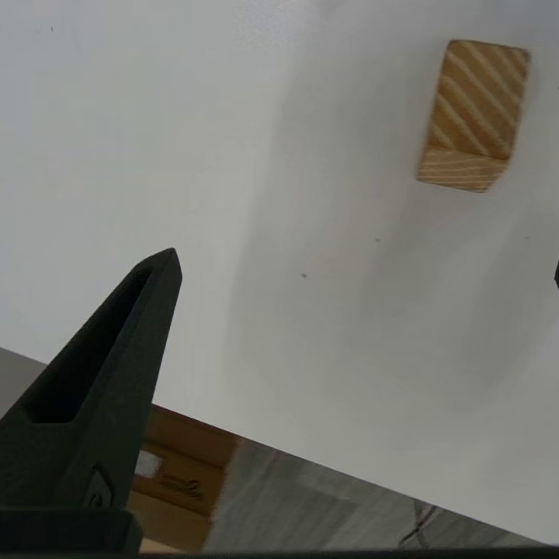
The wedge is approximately 0.026m in width.
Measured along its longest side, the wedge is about 0.045m.
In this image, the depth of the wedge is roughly 0.149m.
